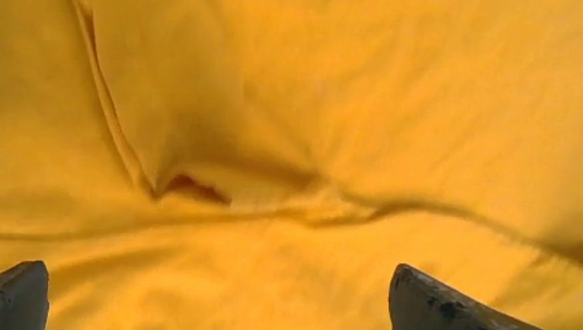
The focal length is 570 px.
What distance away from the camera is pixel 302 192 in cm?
24.0

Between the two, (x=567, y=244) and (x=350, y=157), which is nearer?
(x=350, y=157)

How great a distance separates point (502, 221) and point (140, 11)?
218 millimetres

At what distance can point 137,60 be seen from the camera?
0.622 ft

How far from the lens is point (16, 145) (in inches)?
6.99

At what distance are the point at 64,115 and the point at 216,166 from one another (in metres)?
0.060

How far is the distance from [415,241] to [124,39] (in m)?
0.170

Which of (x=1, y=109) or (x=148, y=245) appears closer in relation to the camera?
(x=1, y=109)

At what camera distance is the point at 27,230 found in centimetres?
18.7

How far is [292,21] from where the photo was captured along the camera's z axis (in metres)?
0.214

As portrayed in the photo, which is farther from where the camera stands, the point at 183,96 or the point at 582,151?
the point at 582,151

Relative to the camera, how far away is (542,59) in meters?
0.286

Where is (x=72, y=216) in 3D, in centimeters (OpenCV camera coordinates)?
(-7.8, 1.8, 19.4)

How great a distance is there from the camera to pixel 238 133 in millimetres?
217

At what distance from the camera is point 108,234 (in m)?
0.203

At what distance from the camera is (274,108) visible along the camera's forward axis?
0.222m

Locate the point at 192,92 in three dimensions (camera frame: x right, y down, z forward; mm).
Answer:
(-36, -26, 202)

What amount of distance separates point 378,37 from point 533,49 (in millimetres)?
88

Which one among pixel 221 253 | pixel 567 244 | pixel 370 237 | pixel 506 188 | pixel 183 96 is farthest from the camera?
pixel 567 244

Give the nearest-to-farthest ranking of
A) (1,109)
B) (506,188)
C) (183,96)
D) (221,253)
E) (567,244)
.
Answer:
(1,109) → (183,96) → (221,253) → (506,188) → (567,244)

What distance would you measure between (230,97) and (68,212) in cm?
7.1

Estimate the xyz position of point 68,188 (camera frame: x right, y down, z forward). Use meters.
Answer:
(-0.077, 0.008, 0.190)

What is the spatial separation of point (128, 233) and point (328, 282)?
101 mm
